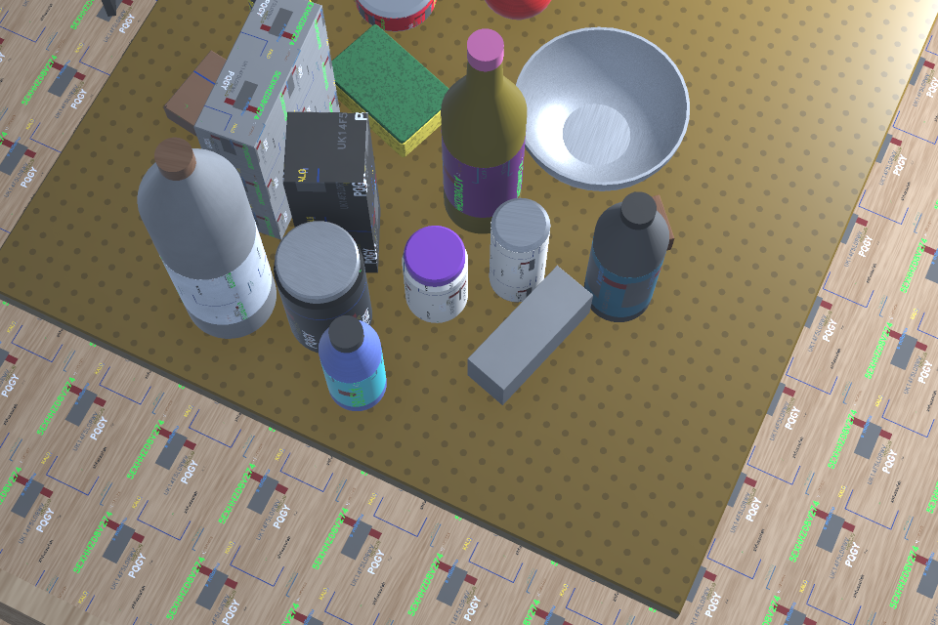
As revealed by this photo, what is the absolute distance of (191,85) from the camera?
1.548 m

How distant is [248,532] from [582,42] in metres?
1.026

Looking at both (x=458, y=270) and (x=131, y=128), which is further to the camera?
(x=131, y=128)

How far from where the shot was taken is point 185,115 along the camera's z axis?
60.49 inches

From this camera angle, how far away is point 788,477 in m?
2.285

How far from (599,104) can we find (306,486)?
931mm

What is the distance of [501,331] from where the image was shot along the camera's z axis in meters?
1.434

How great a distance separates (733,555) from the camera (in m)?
2.245

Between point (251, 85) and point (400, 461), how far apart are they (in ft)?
1.217

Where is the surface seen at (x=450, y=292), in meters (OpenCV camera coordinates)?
(-0.017, -0.018, 1.416)

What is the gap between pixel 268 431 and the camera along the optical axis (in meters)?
2.309

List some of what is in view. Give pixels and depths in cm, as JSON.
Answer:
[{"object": "bowl", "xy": [603, 108], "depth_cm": 156.3}, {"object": "bottle", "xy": [626, 258], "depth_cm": 135.2}]

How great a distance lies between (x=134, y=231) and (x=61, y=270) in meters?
0.079

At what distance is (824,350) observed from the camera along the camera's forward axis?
2.353 m

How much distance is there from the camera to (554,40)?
1.518 meters

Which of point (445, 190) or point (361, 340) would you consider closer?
point (361, 340)

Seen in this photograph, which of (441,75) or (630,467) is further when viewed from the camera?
(441,75)

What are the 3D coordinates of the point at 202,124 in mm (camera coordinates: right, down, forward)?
(-229, -162, 1334)
